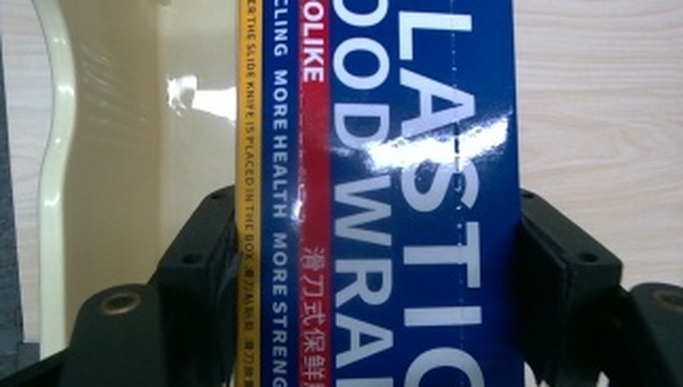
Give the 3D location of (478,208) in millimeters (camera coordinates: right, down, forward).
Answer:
(26, 3, 88)

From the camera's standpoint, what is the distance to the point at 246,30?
0.284 feet

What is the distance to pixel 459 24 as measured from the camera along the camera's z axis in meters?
0.091

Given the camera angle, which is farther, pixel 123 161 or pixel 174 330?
pixel 123 161

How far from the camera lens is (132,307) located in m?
0.065

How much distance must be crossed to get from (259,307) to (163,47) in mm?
308

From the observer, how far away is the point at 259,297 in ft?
0.272

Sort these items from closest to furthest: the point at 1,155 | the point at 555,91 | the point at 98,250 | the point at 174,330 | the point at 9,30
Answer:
the point at 174,330
the point at 98,250
the point at 9,30
the point at 555,91
the point at 1,155

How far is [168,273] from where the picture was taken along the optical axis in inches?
2.73

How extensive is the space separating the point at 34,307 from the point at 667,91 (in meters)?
0.544

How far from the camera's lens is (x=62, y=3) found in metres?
0.188

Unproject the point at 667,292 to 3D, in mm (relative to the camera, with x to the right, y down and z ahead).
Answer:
(49, 15, 70)

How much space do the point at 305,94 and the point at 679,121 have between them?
45.5 centimetres

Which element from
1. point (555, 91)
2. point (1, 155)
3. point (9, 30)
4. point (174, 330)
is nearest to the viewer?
point (174, 330)

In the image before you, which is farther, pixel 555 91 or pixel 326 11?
pixel 555 91

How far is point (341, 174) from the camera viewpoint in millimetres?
86

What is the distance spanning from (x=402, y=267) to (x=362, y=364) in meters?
0.019

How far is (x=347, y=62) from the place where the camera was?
8.8 centimetres

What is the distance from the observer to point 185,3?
1.112 feet

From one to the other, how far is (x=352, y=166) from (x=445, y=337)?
3.6 cm

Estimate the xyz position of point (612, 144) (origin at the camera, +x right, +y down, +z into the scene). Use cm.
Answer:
(23.5, -4.2, 40.6)

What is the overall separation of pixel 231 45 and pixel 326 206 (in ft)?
0.974

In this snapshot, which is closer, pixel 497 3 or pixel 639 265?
pixel 497 3
